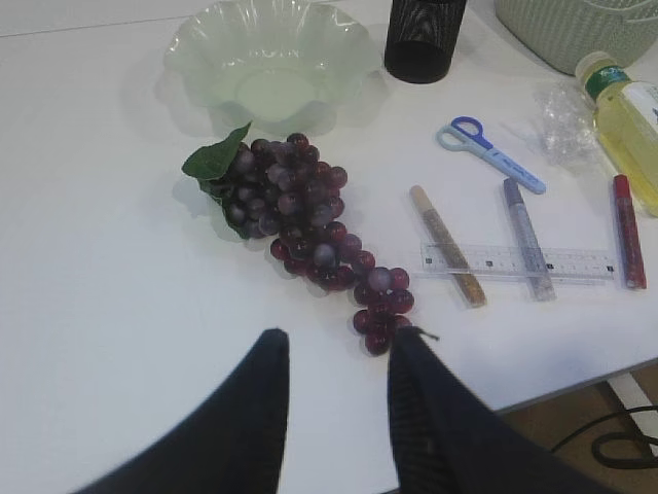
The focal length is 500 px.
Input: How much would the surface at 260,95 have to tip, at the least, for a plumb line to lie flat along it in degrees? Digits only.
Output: 90
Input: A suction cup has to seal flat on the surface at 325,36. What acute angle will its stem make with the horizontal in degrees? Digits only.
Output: 41
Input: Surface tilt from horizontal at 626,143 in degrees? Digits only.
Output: 87
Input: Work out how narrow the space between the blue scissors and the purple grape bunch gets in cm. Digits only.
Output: 15.2
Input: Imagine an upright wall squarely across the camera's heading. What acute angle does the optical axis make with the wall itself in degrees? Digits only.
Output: 37
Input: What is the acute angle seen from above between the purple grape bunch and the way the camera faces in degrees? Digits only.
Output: 49
